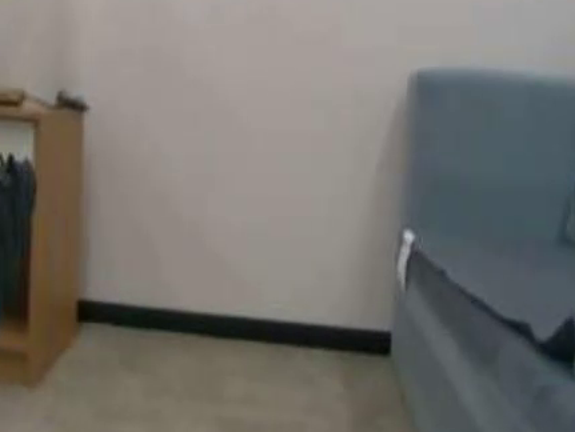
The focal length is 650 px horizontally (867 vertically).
Along the camera's viewing axis, the floor at x=207, y=423 is 1.32 m out.
The camera depth at the point at x=346, y=227 is 1.74 m.
The camera depth at the point at x=4, y=428 is 1.19 m.
From where the picture was taken, the point at x=108, y=278 is about 1.72 m away.
The camera sees the point at x=102, y=8 at a depth of 1.68 m.
Judging by eye, the point at x=162, y=271 is 1.73 m from the camera.
